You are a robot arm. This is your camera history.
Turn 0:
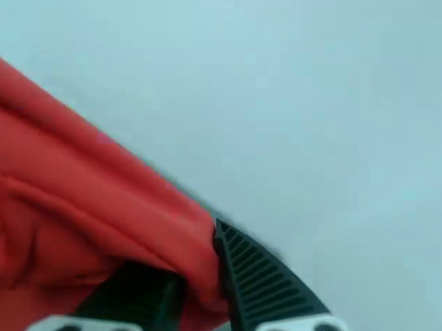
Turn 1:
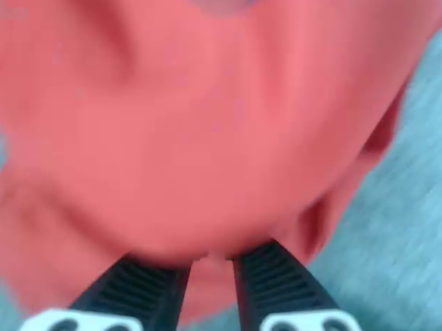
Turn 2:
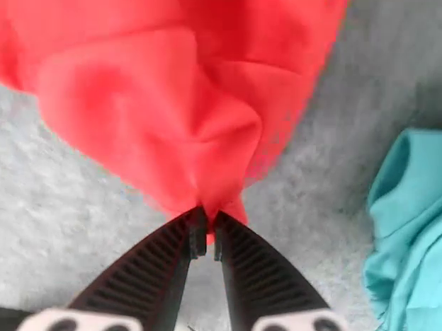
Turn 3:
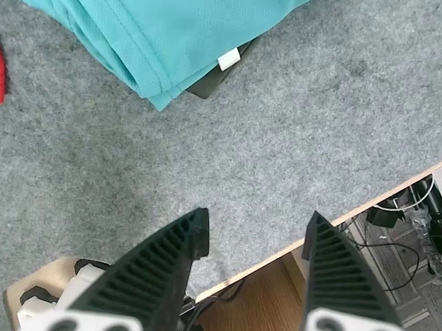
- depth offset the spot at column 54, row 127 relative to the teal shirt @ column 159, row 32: 5.2 centimeters.
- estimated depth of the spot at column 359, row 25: 22.2 centimeters.
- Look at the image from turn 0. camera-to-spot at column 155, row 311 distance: 8.3 centimeters.
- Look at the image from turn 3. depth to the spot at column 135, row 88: 17.3 centimeters.
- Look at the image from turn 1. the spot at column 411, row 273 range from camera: 18.1 centimeters.
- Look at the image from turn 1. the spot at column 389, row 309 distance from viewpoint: 18.6 centimeters.
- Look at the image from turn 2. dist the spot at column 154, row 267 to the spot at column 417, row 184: 10.4 centimeters.
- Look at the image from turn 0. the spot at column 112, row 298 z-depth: 8.6 centimeters.
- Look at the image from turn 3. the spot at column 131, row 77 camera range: 17.3 centimeters.
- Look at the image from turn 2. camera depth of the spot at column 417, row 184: 12.4 centimeters.
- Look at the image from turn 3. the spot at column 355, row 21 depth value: 22.1 centimeters.
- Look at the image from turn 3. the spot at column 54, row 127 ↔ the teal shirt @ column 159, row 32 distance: 10.8 centimeters.
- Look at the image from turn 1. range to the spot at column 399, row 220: 16.9 centimeters.
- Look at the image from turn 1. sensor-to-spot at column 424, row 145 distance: 15.8 centimeters.
